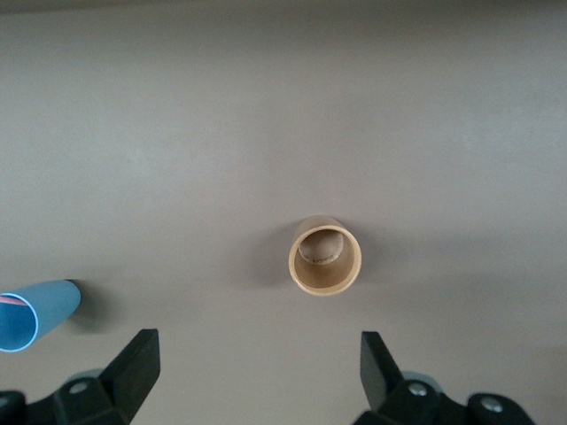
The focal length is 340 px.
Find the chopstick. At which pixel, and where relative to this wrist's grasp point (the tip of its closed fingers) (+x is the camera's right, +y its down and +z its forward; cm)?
(8, 300), offset (-36.7, 5.9, 29.9)

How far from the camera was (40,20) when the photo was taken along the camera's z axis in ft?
1.628

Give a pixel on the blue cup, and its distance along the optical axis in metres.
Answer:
(36, 314), 0.435 metres

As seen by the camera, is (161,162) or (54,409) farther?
(161,162)

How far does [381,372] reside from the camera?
0.115 m

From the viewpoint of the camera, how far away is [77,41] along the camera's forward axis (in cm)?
49.6

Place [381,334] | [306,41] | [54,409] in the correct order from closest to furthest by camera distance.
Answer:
[54,409], [306,41], [381,334]

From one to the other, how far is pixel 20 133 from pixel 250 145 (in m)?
0.351

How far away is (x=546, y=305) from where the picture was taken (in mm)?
498

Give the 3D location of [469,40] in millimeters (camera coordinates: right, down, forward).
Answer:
(254, -240, 469)

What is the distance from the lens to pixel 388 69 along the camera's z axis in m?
0.478

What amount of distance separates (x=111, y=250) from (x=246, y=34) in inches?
14.89

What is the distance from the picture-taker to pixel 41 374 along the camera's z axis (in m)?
0.551

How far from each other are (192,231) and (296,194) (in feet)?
0.542

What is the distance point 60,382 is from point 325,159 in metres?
0.552

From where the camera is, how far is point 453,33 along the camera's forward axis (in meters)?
0.470

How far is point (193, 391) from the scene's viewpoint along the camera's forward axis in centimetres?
53.9

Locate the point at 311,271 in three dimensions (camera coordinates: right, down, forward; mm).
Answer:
(34, 77, 458)
